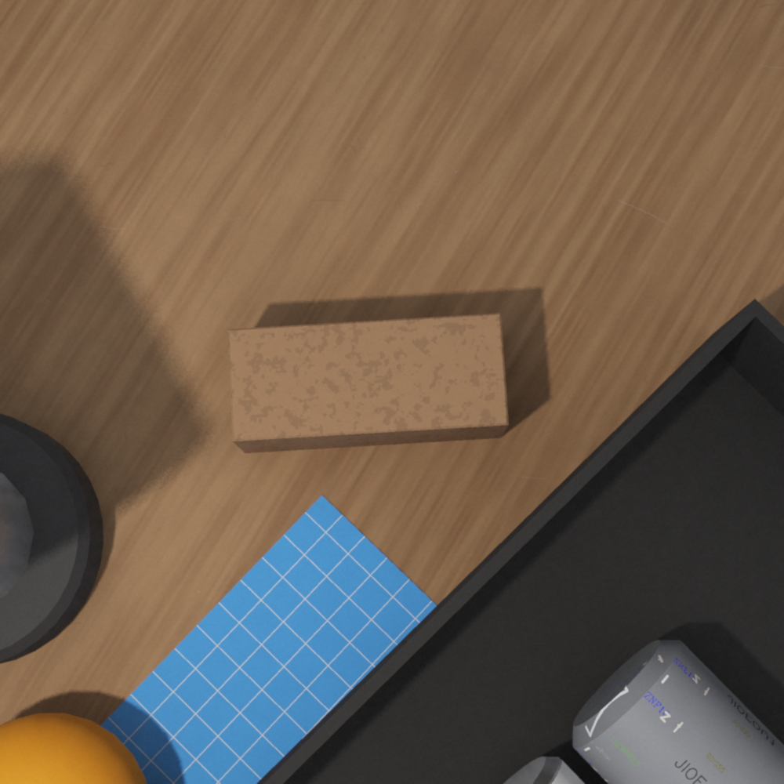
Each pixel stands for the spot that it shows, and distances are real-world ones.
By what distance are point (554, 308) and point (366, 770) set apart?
216mm

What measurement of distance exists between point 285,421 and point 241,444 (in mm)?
24

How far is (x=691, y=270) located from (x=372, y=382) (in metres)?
0.161

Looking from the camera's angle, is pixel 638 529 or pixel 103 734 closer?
pixel 103 734

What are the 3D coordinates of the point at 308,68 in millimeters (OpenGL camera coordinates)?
(-38, 148, -638)

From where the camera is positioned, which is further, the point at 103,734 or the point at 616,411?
the point at 616,411

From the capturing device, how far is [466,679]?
0.595 metres

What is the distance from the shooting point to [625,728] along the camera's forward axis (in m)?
0.535

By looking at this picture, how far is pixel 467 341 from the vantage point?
570mm

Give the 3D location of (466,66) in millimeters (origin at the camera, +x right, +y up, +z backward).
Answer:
(34, 149, -638)

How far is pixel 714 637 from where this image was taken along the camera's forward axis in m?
0.597

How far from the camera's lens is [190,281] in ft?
2.048

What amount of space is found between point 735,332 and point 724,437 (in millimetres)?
80

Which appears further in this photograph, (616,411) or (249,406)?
(616,411)

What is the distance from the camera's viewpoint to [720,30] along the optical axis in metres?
0.640

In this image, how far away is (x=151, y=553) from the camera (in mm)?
607

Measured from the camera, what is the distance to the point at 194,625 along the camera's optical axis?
23.71 inches

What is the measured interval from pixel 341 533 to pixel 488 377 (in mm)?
99

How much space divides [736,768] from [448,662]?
0.421 feet

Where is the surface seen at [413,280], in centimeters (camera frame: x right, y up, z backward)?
(1.0, 5.0, -62.4)

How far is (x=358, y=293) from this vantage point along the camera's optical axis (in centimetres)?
62.3
